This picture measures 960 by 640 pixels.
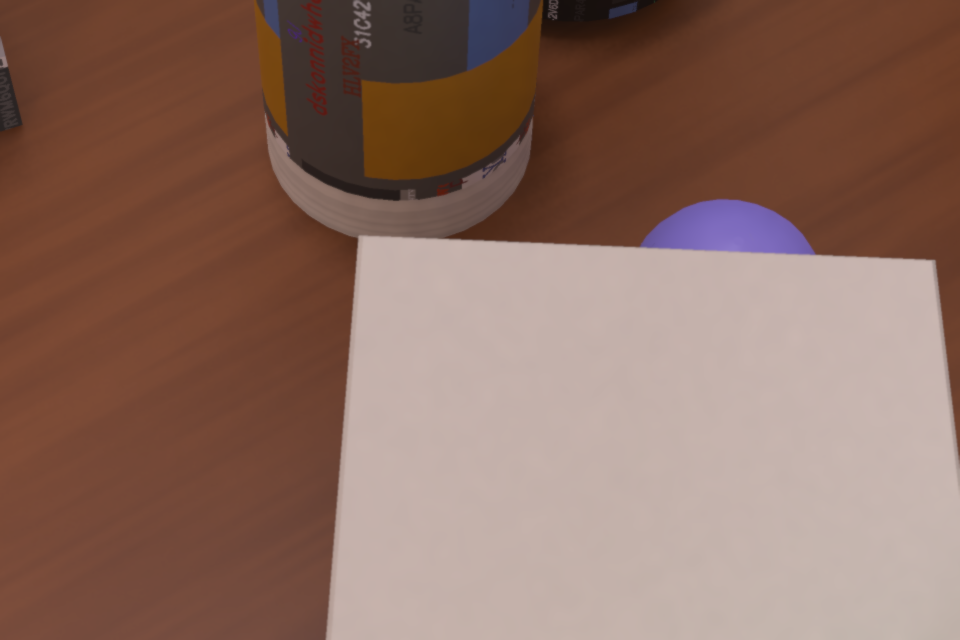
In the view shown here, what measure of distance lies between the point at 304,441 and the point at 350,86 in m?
0.070

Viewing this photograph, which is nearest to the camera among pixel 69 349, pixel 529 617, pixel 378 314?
pixel 529 617

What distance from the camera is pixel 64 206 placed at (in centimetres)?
42.1

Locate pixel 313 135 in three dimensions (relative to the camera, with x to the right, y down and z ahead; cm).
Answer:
(-3.3, -3.7, 39.7)

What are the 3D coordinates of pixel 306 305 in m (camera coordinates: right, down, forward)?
(-0.036, -0.003, 0.409)

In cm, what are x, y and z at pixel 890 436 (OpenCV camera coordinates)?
(6.5, 1.8, 31.4)

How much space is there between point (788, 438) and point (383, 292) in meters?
0.070

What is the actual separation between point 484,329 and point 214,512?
0.086m

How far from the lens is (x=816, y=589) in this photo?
0.298 metres

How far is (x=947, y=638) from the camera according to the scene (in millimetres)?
295

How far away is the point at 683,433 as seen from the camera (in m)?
0.313

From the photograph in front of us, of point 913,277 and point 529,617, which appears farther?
point 913,277

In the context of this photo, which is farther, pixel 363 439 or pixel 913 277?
pixel 913 277

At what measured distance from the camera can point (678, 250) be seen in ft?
1.091

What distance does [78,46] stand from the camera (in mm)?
446

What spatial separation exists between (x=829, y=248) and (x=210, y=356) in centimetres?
13.2

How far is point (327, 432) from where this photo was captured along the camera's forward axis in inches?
15.44

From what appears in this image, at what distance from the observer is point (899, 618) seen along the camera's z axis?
29.6 centimetres

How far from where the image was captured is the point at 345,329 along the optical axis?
0.406 m

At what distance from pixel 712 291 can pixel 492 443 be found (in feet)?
0.154

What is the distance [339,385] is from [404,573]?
105mm

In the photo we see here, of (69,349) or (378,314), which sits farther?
(69,349)

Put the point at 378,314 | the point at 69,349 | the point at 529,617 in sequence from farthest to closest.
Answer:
the point at 69,349 > the point at 378,314 > the point at 529,617
